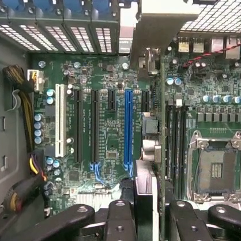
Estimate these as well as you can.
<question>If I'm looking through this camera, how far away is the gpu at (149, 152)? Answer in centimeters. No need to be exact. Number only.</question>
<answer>13</answer>
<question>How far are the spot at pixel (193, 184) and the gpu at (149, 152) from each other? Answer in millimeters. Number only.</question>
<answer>189</answer>
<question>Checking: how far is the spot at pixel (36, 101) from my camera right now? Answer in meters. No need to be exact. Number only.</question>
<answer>0.28</answer>
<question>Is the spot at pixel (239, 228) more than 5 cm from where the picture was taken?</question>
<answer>Yes</answer>
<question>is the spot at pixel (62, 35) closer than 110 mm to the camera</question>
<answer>No</answer>
